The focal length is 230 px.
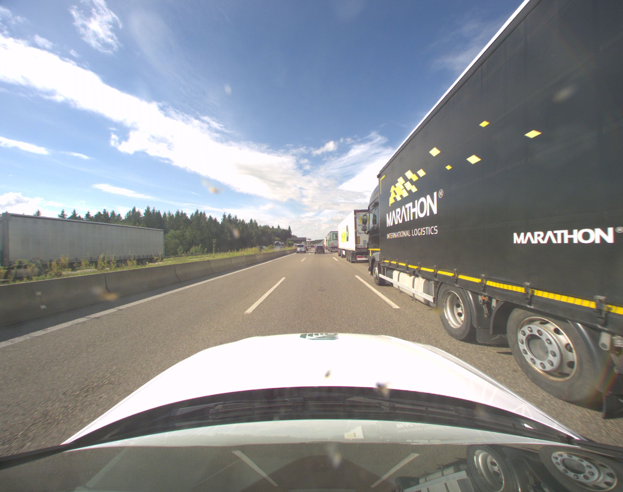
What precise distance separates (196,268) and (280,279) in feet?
17.2

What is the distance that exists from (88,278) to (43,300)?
1.25 metres

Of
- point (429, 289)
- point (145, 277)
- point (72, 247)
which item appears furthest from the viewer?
point (72, 247)

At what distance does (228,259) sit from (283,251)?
88.6ft

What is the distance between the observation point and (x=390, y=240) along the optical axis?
6741mm

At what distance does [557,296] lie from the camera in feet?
7.01

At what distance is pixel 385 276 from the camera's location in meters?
7.49

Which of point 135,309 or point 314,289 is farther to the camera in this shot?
point 314,289

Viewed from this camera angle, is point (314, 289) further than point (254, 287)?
No

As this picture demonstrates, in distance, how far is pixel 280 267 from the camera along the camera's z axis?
1630 centimetres

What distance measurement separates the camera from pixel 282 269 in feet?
49.6

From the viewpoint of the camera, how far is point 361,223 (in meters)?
16.5

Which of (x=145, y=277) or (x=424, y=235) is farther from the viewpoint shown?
(x=145, y=277)

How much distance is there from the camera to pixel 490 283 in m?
2.97

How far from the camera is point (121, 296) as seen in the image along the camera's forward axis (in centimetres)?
754

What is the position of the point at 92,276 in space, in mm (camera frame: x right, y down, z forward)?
(-6637, 937, 6924)

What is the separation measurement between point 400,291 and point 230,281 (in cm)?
737

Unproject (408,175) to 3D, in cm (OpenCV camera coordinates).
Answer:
(213, -156, 537)

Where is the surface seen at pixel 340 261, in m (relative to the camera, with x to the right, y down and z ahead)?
(2.26, 1.52, 21.36)

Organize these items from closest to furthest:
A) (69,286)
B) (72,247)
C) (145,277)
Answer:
(69,286) < (145,277) < (72,247)

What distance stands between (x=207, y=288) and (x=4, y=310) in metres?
4.58

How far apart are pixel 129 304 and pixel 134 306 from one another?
495mm

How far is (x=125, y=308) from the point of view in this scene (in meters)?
5.97
